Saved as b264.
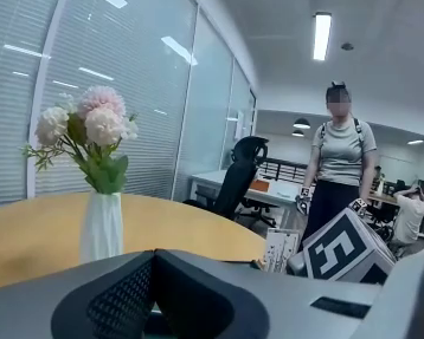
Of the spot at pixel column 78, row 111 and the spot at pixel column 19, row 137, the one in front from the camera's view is the spot at pixel column 78, row 111.
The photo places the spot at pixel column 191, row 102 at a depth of 1589 mm.
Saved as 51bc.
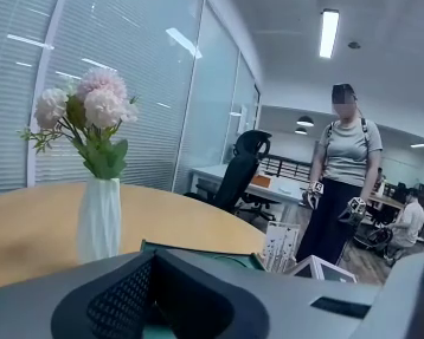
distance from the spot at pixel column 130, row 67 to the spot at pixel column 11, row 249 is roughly 1001 mm
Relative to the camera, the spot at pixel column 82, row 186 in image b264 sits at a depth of 732 mm.
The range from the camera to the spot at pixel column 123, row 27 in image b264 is 746 mm.
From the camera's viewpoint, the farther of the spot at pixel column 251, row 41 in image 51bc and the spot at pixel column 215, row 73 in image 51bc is the spot at pixel column 251, row 41 in image 51bc.
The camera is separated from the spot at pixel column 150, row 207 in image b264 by 772 mm.
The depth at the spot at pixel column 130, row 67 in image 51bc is 844 mm.
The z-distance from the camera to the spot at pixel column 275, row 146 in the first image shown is 4743 mm.
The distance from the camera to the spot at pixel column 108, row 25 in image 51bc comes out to 632 mm.
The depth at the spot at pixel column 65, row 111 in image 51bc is 164 mm.
